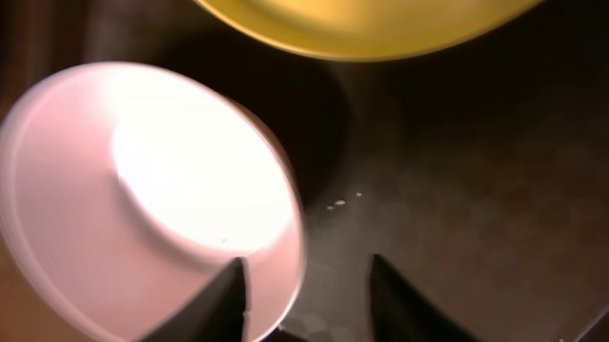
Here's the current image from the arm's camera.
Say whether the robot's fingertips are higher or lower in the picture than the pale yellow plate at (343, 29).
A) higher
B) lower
B)
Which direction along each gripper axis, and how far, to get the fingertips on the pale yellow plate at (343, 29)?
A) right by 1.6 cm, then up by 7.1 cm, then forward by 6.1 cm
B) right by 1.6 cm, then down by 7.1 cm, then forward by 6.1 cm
A)
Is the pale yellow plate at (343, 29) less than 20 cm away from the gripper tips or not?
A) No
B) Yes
B)
